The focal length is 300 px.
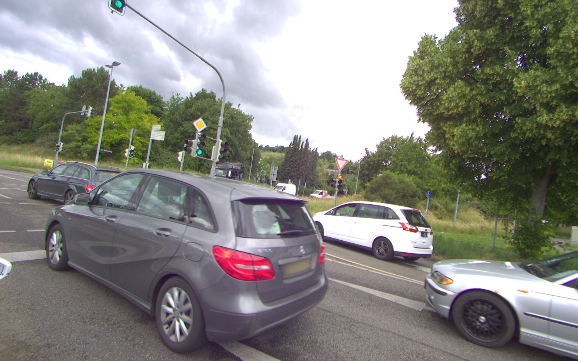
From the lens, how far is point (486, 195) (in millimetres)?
11697

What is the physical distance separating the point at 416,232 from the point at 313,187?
2800 inches

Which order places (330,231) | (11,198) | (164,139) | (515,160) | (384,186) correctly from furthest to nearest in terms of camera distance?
(384,186) > (164,139) > (515,160) > (11,198) > (330,231)

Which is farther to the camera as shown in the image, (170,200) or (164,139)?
(164,139)

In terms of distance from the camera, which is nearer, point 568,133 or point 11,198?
point 568,133

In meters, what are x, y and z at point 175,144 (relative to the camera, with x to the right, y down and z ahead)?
(-21.44, -7.86, 55.22)

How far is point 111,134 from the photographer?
148 feet

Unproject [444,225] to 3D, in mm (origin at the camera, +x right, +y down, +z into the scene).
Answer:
(12472, 2870, 24005)

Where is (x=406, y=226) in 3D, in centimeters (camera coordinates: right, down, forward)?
(323, 103, 830)

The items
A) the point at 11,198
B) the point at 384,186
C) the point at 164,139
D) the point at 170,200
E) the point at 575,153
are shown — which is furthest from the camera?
the point at 384,186

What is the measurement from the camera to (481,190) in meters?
11.7

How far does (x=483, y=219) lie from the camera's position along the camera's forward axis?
2763 centimetres

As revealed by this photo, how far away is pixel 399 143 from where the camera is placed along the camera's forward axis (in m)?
42.9

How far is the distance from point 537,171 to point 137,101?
2088 inches

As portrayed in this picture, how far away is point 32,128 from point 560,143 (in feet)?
244

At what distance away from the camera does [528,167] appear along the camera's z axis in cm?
983

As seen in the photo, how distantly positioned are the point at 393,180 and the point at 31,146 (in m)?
62.5

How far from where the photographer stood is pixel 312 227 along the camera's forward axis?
3312 millimetres

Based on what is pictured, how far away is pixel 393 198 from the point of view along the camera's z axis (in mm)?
25528

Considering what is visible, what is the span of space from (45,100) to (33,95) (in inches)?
98.1

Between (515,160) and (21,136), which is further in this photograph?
(21,136)

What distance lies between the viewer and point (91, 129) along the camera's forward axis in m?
46.2

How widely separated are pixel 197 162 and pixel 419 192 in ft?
134
